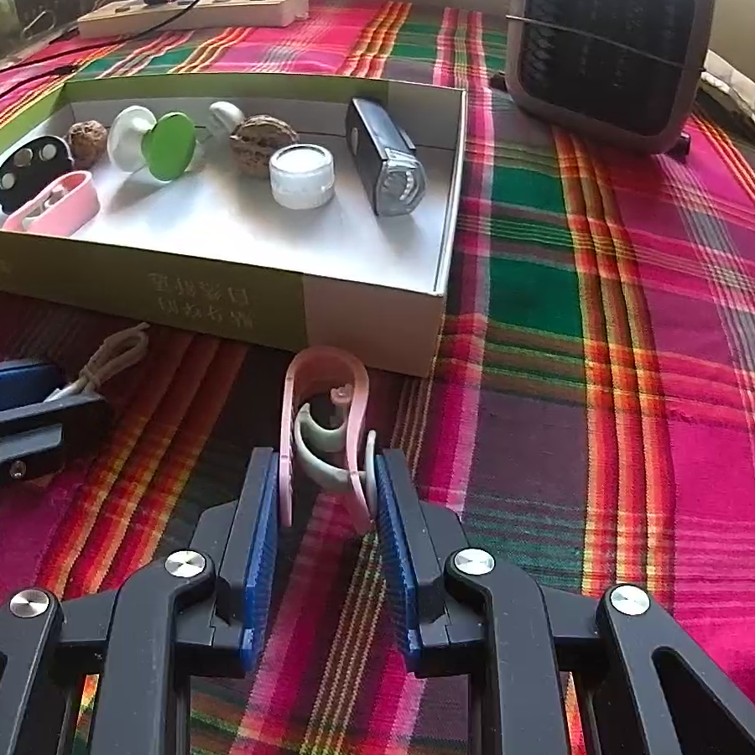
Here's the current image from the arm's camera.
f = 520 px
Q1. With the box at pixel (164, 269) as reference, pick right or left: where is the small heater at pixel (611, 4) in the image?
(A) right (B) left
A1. (A) right

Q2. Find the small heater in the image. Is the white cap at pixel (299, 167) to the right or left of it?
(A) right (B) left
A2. (B) left

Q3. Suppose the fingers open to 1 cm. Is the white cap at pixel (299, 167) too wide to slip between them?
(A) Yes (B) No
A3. (A) Yes

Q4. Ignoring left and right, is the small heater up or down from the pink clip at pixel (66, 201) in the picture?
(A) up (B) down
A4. (A) up

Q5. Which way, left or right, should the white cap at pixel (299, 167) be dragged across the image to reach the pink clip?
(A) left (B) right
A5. (A) left

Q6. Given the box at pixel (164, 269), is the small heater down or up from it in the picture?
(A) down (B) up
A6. (B) up

